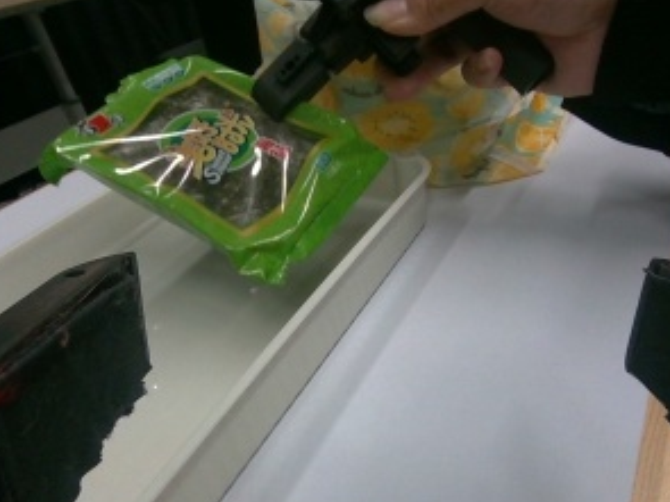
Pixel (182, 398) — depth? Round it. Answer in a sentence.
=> That's 23 cm.
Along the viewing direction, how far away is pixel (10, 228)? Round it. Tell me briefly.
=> Approximately 40 cm.
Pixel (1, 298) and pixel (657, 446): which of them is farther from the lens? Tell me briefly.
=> Looks like pixel (1, 298).
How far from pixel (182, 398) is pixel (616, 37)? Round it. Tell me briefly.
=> Somewhere around 25 cm.
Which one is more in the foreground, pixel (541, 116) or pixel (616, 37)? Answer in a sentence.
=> It's pixel (616, 37).
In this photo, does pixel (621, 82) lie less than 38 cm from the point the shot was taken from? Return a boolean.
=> True
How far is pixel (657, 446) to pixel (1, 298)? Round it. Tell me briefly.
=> Somewhere around 33 cm.
